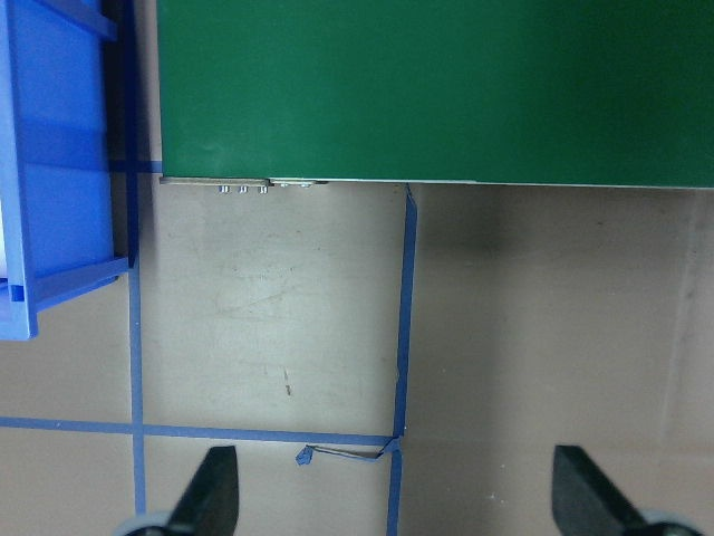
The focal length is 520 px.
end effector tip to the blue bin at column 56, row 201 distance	13 inches
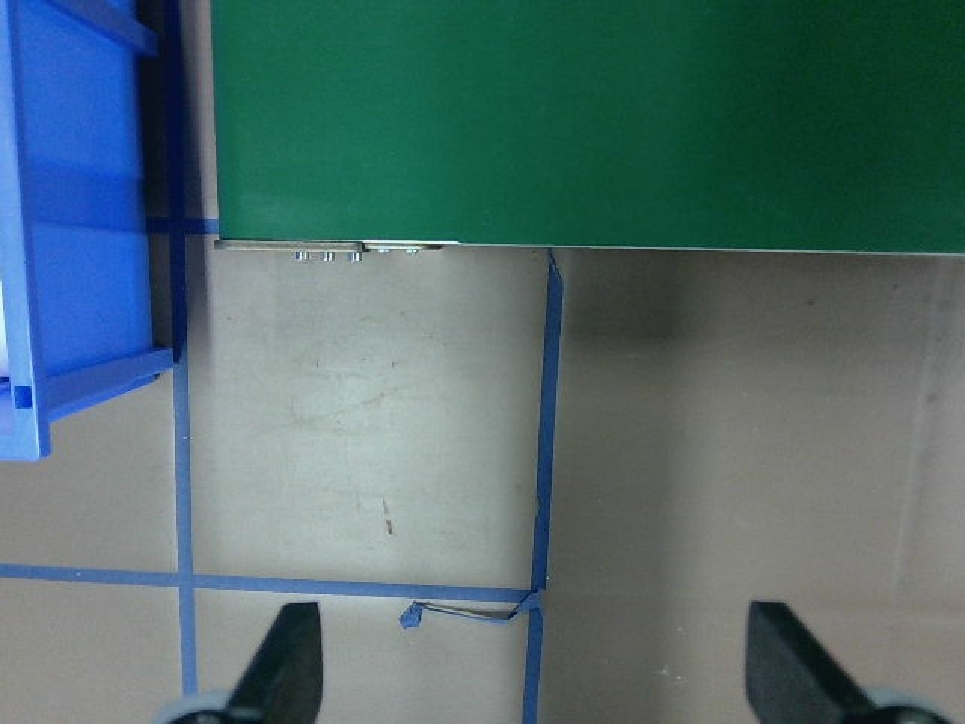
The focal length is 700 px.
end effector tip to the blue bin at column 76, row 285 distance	12 inches
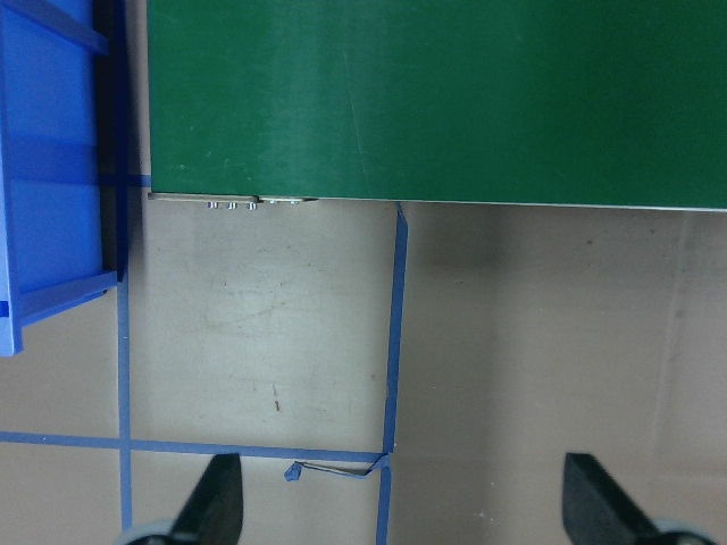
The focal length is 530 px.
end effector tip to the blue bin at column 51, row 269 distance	13 inches
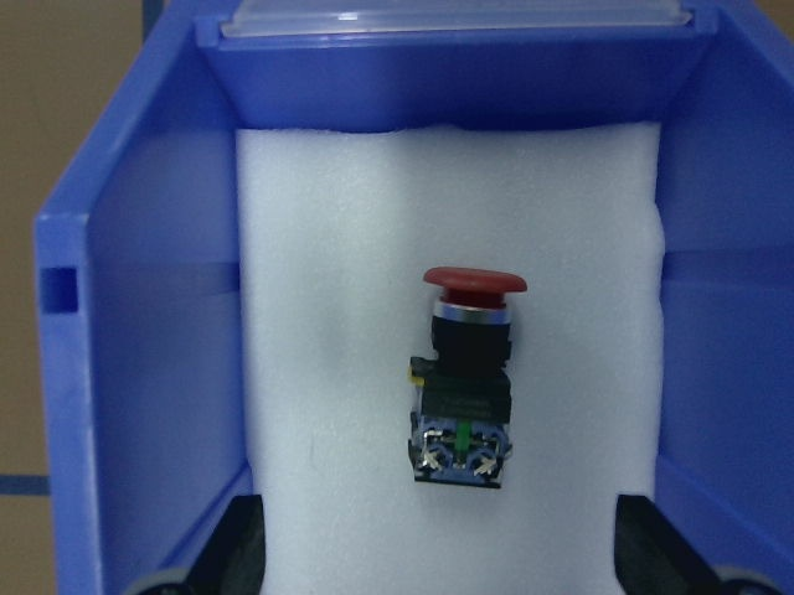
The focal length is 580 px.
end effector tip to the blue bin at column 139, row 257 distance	4 inches
